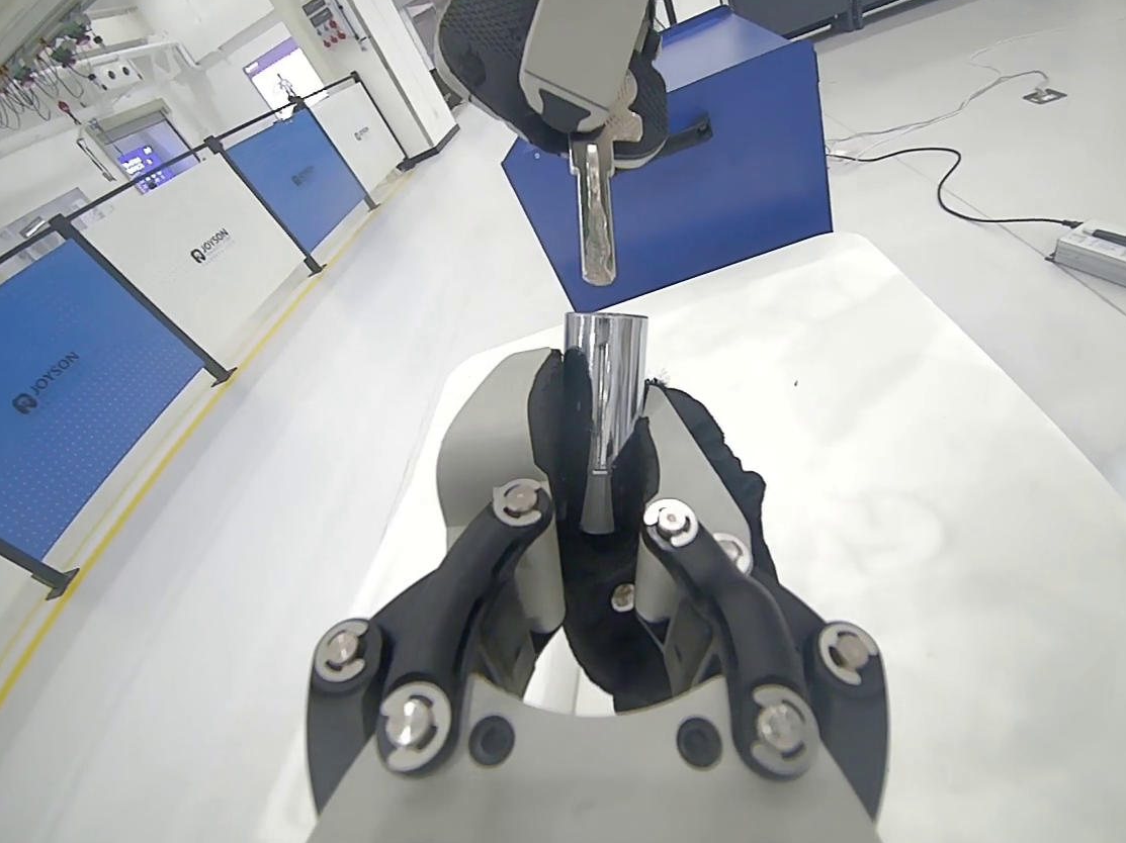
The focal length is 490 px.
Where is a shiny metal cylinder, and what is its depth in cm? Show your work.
Position in the image: (610, 346)
Edge pixels: (605, 313), (605, 533)
Apparent size = 533 − 313 = 220 px
True size ≈ 4.6 cm
Distance from the camera = focal length × true size / apparent size = 490 × 4.6 / 220 = 10.2 cm
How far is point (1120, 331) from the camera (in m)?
1.030
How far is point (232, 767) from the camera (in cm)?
107.4
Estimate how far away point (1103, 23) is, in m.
2.095
